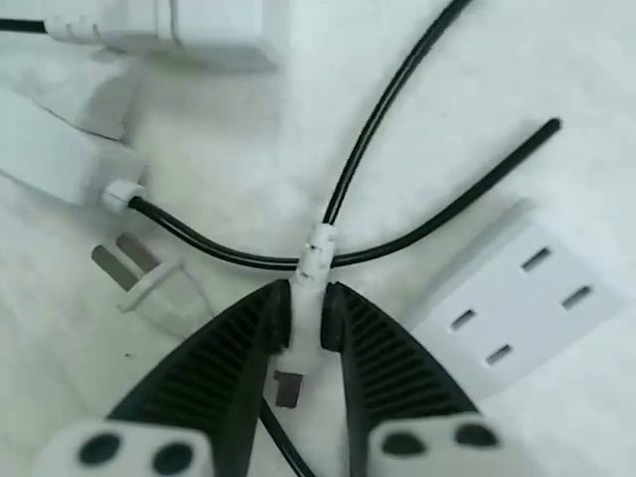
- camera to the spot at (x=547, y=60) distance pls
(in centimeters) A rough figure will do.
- In camera coordinates, the spot at (x=547, y=60) has a depth of 11cm.
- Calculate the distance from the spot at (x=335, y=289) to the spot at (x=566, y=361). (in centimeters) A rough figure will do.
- The estimated distance from the spot at (x=566, y=361) to the spot at (x=335, y=289) is 6cm.
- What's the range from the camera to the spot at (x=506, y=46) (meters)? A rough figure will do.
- Measured from the camera, the spot at (x=506, y=46) is 0.11m away.
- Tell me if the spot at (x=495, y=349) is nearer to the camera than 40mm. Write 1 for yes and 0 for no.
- 0
